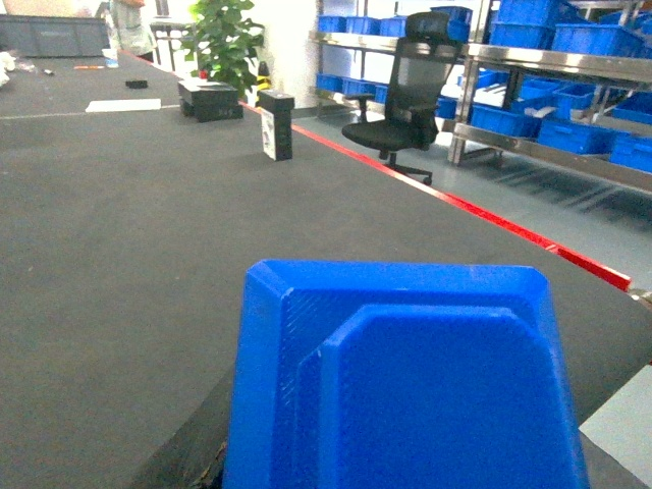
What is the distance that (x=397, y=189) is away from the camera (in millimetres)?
777

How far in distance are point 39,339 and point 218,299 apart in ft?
0.566

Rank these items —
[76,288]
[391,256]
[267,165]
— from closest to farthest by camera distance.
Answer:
[76,288], [391,256], [267,165]

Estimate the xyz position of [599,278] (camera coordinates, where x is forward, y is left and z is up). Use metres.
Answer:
(0.533, -0.343, -0.031)

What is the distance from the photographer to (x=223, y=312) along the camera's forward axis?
445 millimetres

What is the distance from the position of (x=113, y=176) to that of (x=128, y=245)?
0.987 ft

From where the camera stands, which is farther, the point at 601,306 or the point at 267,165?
the point at 267,165

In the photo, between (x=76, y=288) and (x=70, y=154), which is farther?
(x=70, y=154)

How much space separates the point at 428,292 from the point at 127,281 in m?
0.495

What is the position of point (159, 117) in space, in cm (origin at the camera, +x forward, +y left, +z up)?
(120.8, 51.6, 40.3)

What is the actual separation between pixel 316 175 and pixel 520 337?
79.2 centimetres

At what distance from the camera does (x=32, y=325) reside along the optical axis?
41.6 cm

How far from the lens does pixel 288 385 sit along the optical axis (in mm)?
64

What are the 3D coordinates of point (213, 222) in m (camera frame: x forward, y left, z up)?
(0.634, 0.187, 0.049)

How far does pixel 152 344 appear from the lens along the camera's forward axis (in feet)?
1.307

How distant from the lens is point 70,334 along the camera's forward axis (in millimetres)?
408

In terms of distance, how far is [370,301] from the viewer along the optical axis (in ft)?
0.231

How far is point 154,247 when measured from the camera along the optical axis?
563mm

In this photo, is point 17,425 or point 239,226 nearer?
point 17,425

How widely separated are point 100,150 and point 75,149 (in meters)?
0.057

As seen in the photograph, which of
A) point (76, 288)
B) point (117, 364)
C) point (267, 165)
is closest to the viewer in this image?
point (117, 364)

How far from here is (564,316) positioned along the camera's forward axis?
1.509 ft

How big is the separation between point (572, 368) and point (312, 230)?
14.76 inches
